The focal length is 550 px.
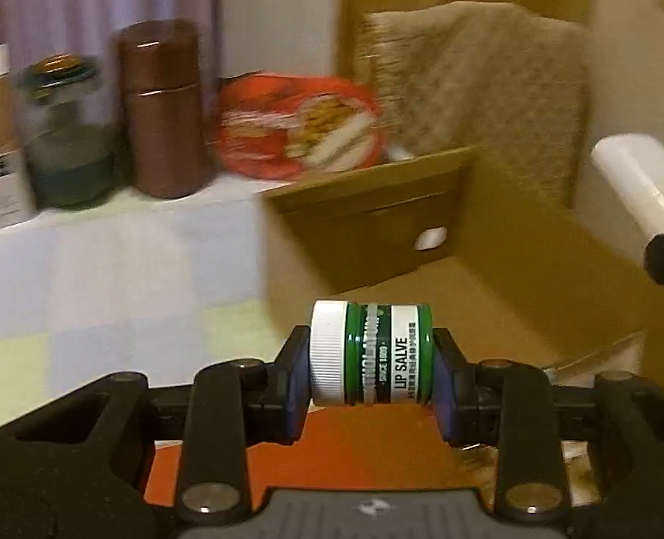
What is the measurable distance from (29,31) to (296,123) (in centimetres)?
104.2

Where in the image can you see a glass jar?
(66, 143)

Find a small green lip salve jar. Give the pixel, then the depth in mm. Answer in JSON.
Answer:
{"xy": [371, 353], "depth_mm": 136}

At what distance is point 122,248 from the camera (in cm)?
56.8

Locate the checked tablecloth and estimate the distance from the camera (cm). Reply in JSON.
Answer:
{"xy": [17, 296], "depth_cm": 49.4}

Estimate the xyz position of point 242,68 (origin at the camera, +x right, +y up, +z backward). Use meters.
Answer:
(-0.214, 0.465, -1.226)

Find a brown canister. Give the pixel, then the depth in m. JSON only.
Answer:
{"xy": [163, 109], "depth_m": 0.581}

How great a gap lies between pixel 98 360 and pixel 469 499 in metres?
0.445

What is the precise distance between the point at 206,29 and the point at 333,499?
4.985ft

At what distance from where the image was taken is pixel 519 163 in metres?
0.885

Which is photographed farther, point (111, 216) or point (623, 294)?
point (111, 216)

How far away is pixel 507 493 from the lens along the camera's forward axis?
6.4 cm

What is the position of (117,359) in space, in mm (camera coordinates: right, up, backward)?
(-186, -81, -451)

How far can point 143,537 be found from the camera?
0.184ft

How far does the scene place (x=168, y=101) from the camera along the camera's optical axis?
0.579m

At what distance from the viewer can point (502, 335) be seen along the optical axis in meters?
0.491

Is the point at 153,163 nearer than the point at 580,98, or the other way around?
the point at 153,163

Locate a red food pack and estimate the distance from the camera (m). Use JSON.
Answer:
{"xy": [299, 124], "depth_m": 0.650}

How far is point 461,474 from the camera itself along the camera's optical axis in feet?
0.812

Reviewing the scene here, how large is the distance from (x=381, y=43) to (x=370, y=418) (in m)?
0.522

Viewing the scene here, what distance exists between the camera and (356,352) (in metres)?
0.136

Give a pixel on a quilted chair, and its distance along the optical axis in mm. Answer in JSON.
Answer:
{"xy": [477, 76], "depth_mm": 770}
